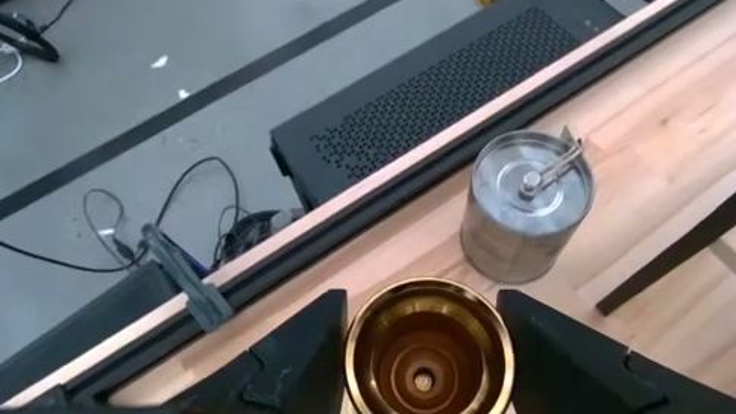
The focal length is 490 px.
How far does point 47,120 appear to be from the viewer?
1.590 meters

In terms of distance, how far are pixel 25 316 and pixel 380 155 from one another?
1.190 m

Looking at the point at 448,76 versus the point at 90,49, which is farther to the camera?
the point at 90,49

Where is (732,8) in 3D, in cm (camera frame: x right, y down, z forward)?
(35.3, -19.3, 47.2)

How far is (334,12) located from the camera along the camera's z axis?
1710mm

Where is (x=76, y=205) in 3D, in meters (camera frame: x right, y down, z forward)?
(-0.846, -0.003, 1.440)

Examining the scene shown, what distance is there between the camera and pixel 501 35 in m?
0.705

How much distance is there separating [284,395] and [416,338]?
47 millimetres

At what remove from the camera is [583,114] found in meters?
0.433

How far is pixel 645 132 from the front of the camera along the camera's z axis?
0.419m

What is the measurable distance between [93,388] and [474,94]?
54.0cm

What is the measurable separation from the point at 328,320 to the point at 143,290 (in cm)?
74.7

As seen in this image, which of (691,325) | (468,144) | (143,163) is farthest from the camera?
(143,163)

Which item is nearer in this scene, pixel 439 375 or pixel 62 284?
pixel 439 375

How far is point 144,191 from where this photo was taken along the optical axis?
1441 millimetres

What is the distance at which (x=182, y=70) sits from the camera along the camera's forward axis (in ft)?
5.377

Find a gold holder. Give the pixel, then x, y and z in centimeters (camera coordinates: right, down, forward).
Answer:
[425,393], at (1.2, 3.9, 10.0)

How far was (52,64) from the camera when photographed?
169.6 centimetres
